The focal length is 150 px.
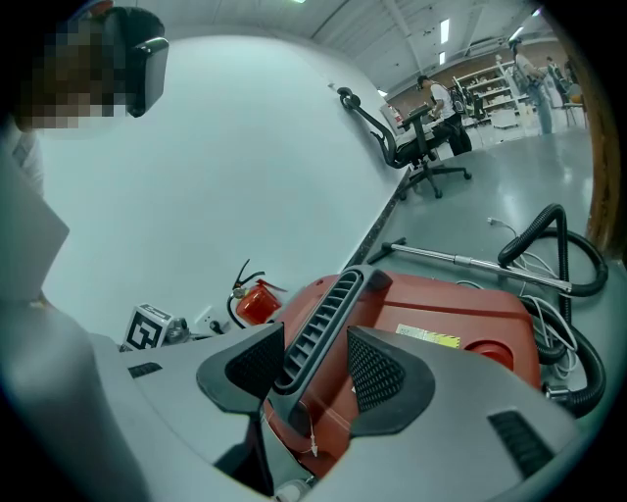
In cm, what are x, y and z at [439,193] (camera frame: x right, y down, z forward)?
(91.7, -42.5, 88.8)

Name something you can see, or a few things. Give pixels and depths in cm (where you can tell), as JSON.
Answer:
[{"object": "ribbed dark carry handle", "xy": [318, 329], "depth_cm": 9.9}, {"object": "red vacuum cleaner", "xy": [460, 313]}, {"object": "metal wand", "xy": [471, 260]}, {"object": "black hose", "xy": [563, 249]}]

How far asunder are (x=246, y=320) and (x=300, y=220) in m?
0.467

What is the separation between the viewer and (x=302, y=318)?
16.5 cm

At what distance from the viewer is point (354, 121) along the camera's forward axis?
1.063m

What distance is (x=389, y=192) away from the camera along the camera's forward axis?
1.237 meters

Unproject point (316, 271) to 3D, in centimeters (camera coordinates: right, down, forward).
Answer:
(0.1, 9.9, 70.7)

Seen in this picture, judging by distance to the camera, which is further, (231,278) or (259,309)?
(231,278)

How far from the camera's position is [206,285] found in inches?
17.26

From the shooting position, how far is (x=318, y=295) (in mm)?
179

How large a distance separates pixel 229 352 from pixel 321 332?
61 mm

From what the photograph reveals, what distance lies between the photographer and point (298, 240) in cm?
66.3

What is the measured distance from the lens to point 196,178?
43.1 centimetres

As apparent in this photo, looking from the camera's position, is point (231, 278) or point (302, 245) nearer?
point (231, 278)

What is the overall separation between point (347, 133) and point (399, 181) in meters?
0.814

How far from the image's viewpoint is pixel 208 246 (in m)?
0.454

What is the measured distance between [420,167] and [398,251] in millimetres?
1097

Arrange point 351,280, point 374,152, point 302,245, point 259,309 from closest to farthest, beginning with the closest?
point 351,280, point 259,309, point 302,245, point 374,152
